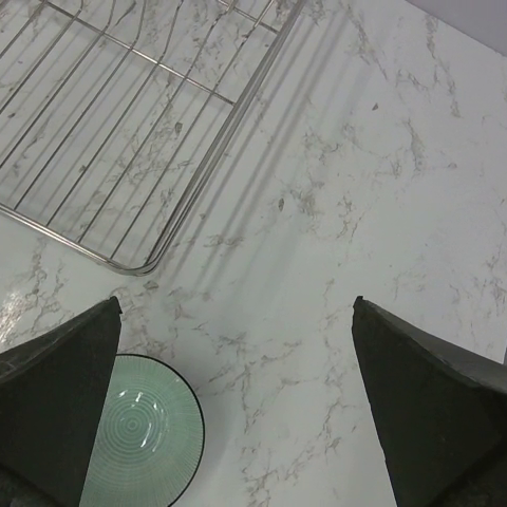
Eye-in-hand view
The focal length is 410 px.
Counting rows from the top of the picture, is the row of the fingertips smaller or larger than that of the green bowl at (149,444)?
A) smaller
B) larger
A

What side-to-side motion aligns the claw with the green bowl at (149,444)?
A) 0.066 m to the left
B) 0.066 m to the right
A

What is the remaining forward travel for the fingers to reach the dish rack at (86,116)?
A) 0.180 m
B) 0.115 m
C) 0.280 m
C

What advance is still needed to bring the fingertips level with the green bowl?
0.012 m

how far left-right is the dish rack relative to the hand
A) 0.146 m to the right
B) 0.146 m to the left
B

